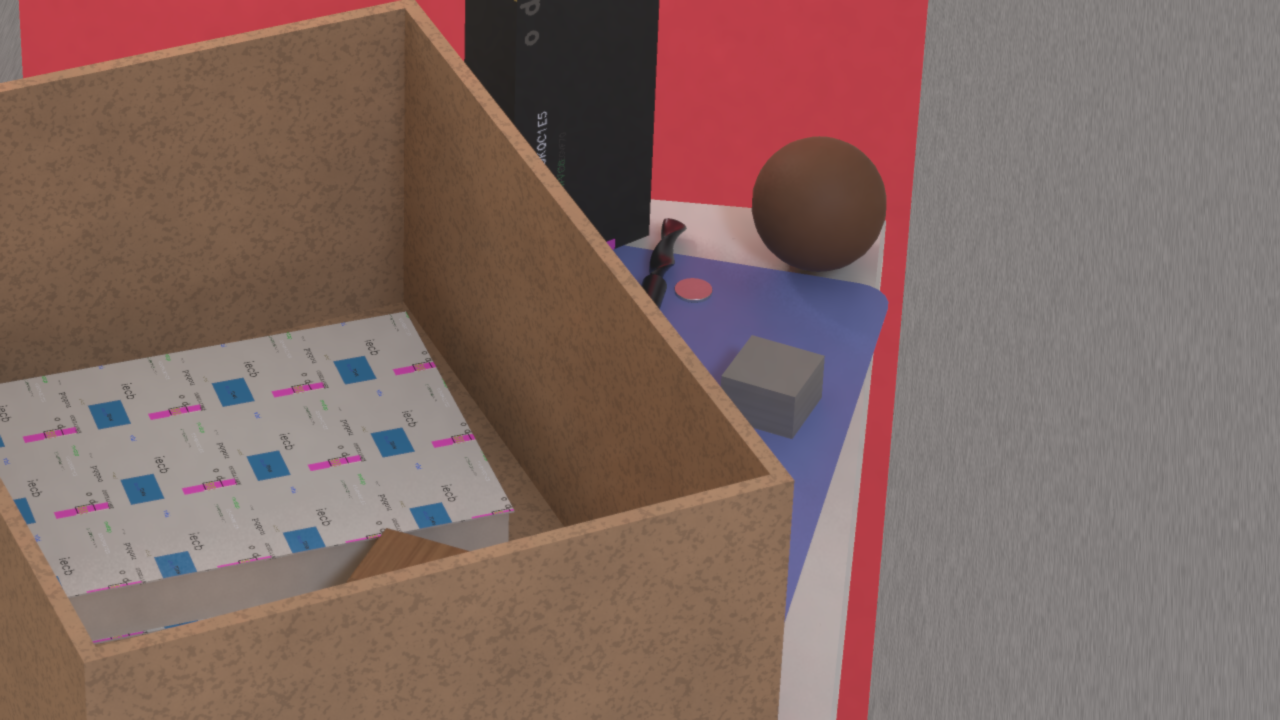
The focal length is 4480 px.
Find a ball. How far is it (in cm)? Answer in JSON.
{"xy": [819, 204], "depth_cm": 217.4}
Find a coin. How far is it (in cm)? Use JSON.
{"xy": [693, 290], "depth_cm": 219.9}
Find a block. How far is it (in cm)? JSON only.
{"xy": [774, 385], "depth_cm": 209.8}
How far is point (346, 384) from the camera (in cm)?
207.4
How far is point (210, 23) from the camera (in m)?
2.624
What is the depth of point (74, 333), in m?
2.105
